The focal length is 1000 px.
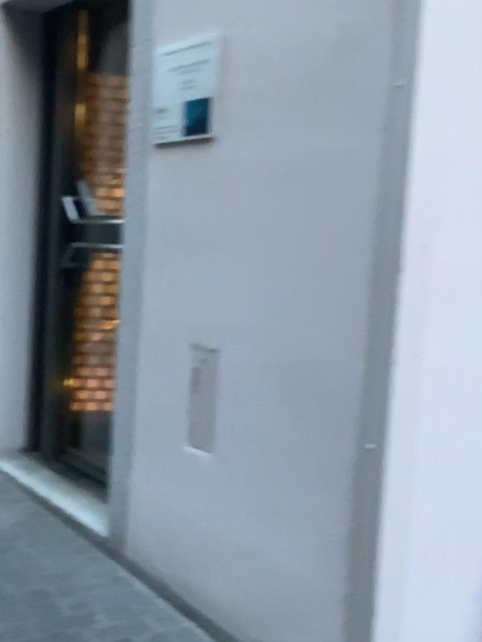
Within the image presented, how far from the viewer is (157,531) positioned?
3.26 meters

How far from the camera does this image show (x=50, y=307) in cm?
467

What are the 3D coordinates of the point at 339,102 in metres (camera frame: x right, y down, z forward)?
(0.24, -0.54, 2.49)

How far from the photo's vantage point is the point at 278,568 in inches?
106

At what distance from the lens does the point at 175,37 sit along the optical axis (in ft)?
10.4

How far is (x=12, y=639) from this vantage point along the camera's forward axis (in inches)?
110

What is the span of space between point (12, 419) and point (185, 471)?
1813 millimetres

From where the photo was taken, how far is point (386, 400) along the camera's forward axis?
2309mm

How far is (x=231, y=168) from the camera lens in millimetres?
2913

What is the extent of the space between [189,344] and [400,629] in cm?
112

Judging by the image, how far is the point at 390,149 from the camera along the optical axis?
2.33m

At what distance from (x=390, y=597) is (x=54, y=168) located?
2832 millimetres

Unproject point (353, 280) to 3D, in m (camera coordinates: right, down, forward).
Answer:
(0.27, -0.10, 2.44)

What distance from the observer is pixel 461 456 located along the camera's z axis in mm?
2366

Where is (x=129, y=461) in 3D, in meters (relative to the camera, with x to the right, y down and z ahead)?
(-0.38, 0.48, 3.38)

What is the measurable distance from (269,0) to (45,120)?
80.7 inches
